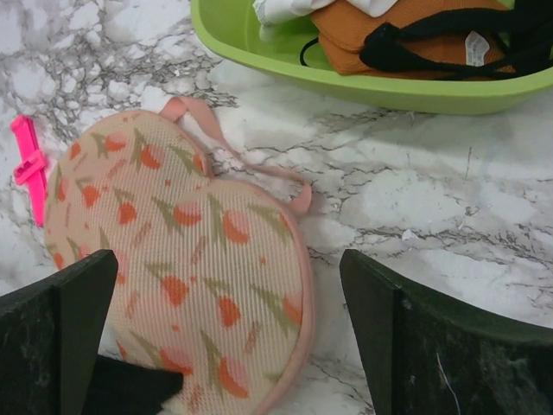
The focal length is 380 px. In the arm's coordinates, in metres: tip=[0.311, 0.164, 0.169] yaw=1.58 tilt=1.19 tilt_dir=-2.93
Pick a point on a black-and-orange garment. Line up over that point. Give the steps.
Black-and-orange garment: at (429, 44)
Going straight down, the gripper lands at: (304, 276)
Offset right in the image ≈ 0.088 m
Offset up in the image ≈ 0.126 m
Image right, in the arm's axes = (cos(yaw), sin(yaw)) = (cos(1.58), sin(1.58)) = (-0.009, 1.000)
Image up, in the arm's axes = (-sin(yaw), cos(yaw)) = (-1.000, -0.009)
Move = offset right * image right + offset up * image up = 0.088 * (-0.009, 1.000) + 0.126 * (-1.000, -0.009) = (-0.127, 0.087) m
Goal = tip + move = (0.311, 0.164) + (-0.127, 0.087) = (0.184, 0.251) m
Length of the move = sqrt((-0.127)^2 + 0.087^2) = 0.154 m
Already lined up (within 0.02 m)? 0.154 >= 0.02, so no
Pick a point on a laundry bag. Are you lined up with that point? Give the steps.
Laundry bag: at (176, 259)
Going straight down, the gripper lands at: (304, 276)
Offset right in the image ≈ -0.096 m
Offset up in the image ≈ 0.016 m
Image right, in the arm's axes = (cos(yaw), sin(yaw)) = (cos(1.58), sin(1.58)) = (-0.009, 1.000)
Image up, in the arm's axes = (-sin(yaw), cos(yaw)) = (-1.000, -0.009)
Move = offset right * image right + offset up * image up = -0.096 * (-0.009, 1.000) + 0.016 * (-1.000, -0.009) = (-0.015, -0.096) m
Goal = tip + move = (0.311, 0.164) + (-0.015, -0.096) = (0.296, 0.068) m
Length of the move = sqrt((-0.015)^2 + (-0.096)^2) = 0.097 m
Lined up (within 0.02 m)? 0.097 >= 0.02, so no
